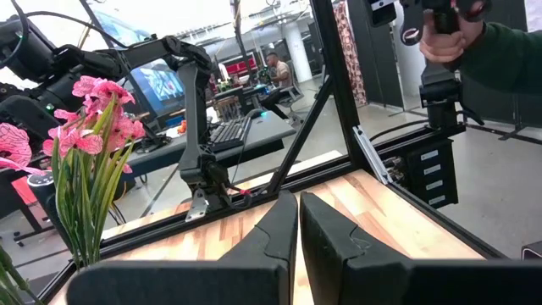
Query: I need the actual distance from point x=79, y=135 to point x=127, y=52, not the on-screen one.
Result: Somewhere around 35.0 centimeters.
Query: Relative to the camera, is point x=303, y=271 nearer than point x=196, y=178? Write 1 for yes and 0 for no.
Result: 1
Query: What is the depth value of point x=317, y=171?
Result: It's 70.0 centimeters away.
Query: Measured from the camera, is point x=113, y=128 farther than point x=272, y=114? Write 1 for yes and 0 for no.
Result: 0
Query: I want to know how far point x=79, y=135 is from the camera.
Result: Looks like 21.7 centimeters.
